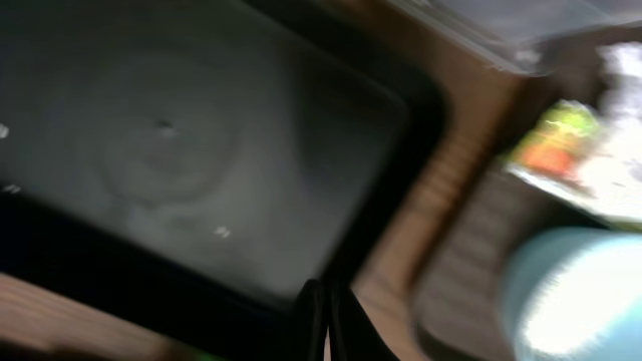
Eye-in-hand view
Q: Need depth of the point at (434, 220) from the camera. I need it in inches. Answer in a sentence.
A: Seen from the camera, the point at (434, 220) lies at a depth of 8.6 in.
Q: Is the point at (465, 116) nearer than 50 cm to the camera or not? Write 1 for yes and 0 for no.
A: 1
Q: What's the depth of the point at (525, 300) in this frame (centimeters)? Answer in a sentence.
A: In camera coordinates, the point at (525, 300) has a depth of 19.9 cm.
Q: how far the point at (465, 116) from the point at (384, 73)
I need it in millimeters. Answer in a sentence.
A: A straight line from the point at (465, 116) to the point at (384, 73) would be 60 mm long.
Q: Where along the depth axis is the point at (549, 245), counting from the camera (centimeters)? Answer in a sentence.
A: The point at (549, 245) appears at a camera distance of 21.1 cm.
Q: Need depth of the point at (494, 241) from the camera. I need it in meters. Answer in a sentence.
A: The z-distance from the camera to the point at (494, 241) is 0.226 m.
